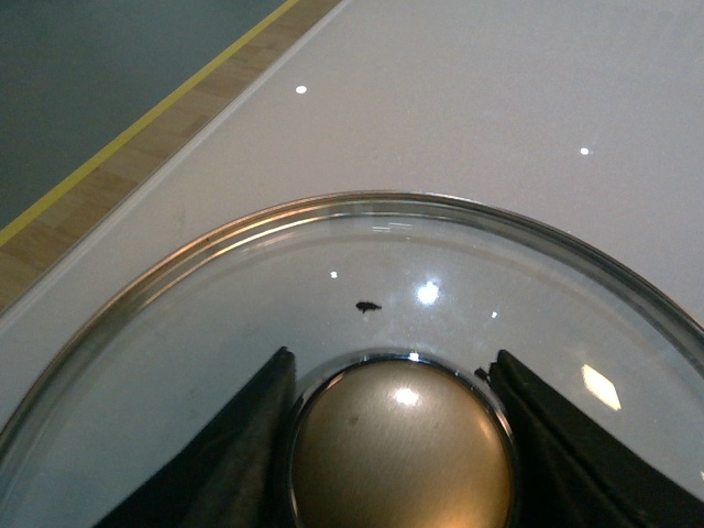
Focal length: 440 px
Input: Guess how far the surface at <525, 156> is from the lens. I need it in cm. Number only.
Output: 23.2
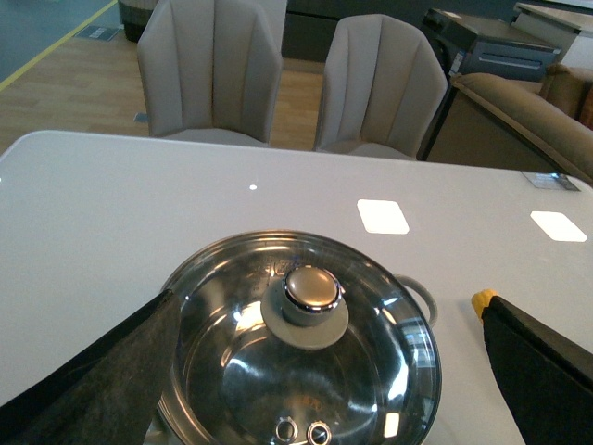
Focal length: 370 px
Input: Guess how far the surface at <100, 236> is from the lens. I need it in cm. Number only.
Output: 55.5
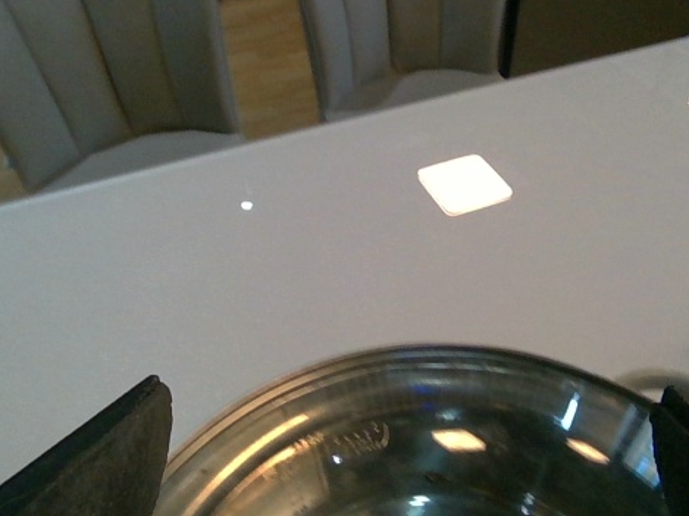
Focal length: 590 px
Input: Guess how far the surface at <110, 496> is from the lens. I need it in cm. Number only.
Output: 7.9
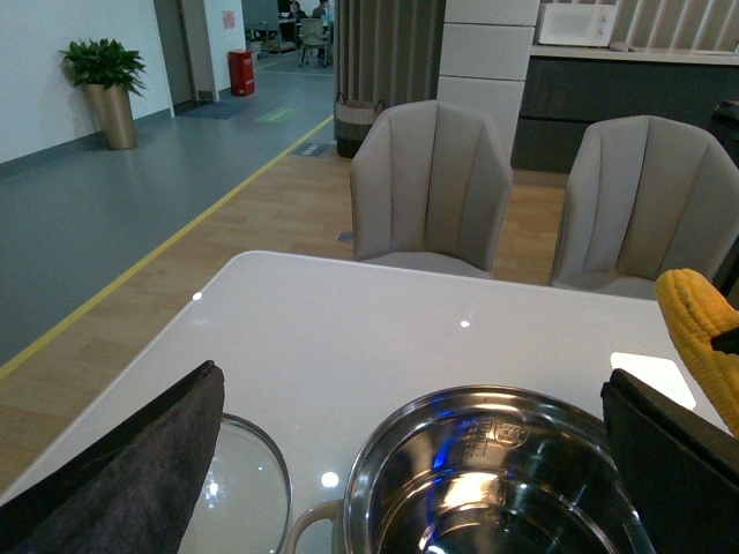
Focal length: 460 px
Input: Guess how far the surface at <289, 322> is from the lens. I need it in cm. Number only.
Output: 71.9
